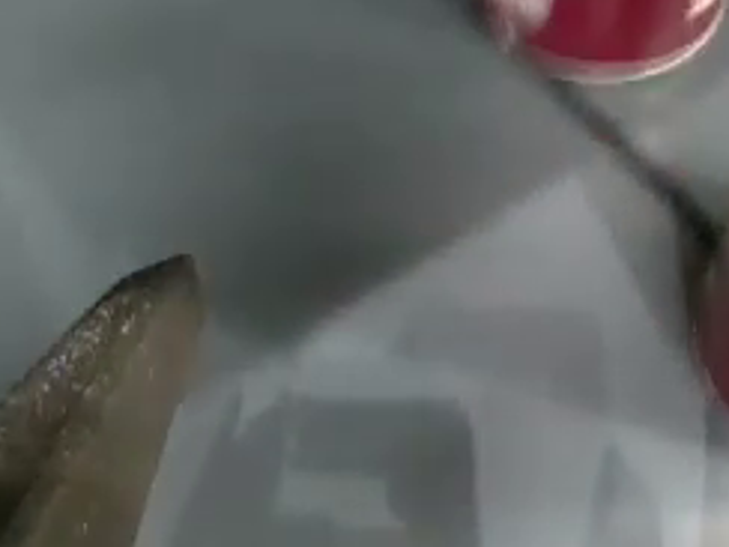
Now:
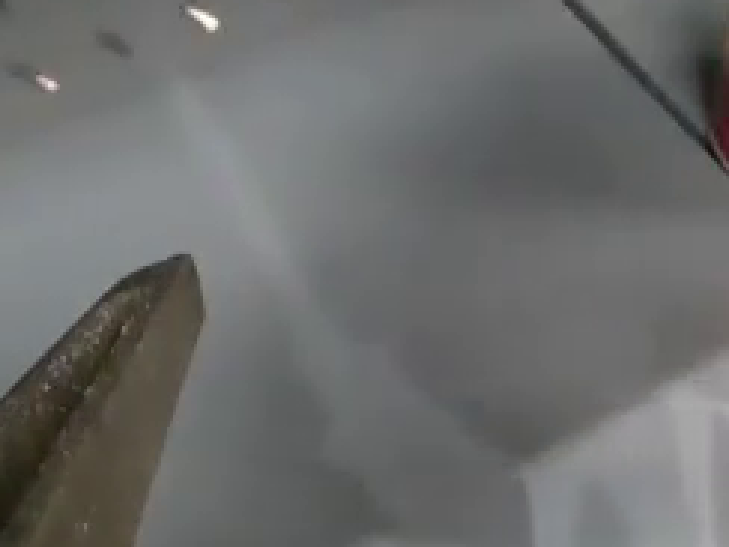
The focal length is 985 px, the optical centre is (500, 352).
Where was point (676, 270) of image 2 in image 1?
[441, 138]
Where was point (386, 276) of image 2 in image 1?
[127, 169]
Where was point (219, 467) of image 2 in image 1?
out of view
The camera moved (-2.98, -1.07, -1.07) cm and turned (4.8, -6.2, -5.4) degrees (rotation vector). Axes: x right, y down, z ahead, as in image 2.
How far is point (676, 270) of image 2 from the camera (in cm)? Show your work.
Same point in image 1: (441, 138)
Lens distortion: small
Corrected for the turn = (441, 138) rotated by (-4.8, 6.2, 5.4) degrees = (564, 223)
Disparity in x = 564 - 676 = -112 px
Pixels from centre = 564 - 500 = 64 px
Depth = (focal length · move right - pixels from centre · move ahead) / disparity = (985 · (-2.98) - 64 · (-1.07)) / (-112) = (-2935.3 - (-68.48)) / (-112) = -2866.82 / (-112) = 25.6 cm
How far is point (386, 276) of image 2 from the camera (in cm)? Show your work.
Same point in image 1: (127, 169)
Lens distortion: small
Corrected for the turn = (127, 169) rotated by (-4.8, 6.2, 5.4) degrees = (262, 230)
Disparity in x = 262 - 386 = -124 px
Pixels from centre = 262 - 500 = -238 px
Depth = (focal length · move right - pixels from centre · move ahead) / disparity = (985 · (-2.98) - (-238) · (-1.07)) / (-124) = (-2935.3 - 254.66) / (-124) = -3189.96 / (-124) = 25.7 cm
